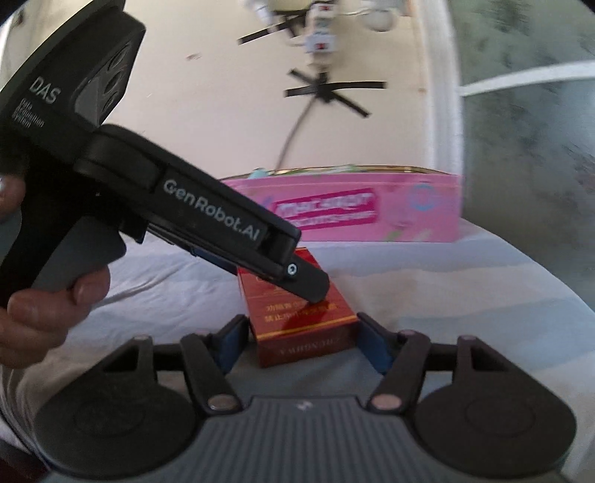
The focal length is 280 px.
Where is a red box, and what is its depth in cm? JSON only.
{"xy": [290, 329], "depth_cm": 11.7}
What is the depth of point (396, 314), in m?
0.162
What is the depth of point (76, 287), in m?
0.089
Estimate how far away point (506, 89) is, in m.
0.323
